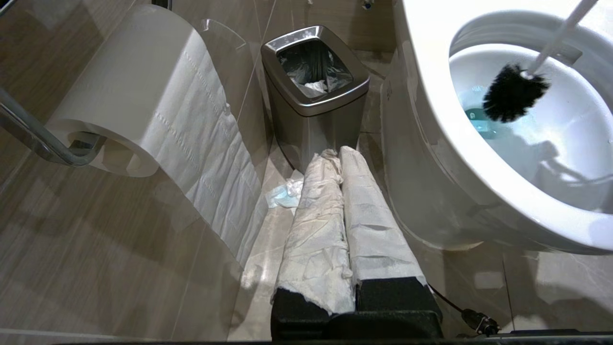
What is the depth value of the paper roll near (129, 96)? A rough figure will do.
~184 millimetres.
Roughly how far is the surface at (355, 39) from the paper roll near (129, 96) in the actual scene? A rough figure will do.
~1102 millimetres.
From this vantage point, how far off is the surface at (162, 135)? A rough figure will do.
~200 millimetres.
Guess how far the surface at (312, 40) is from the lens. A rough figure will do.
~706 millimetres.
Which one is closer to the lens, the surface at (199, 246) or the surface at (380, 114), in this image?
The surface at (199, 246).
